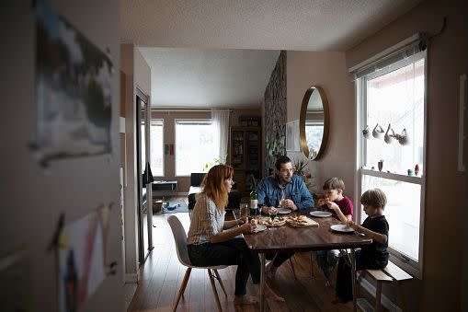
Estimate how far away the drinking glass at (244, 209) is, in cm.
228.7
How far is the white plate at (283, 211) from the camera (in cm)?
263.4
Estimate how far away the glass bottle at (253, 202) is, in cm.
248.0
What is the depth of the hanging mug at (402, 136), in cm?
216.6
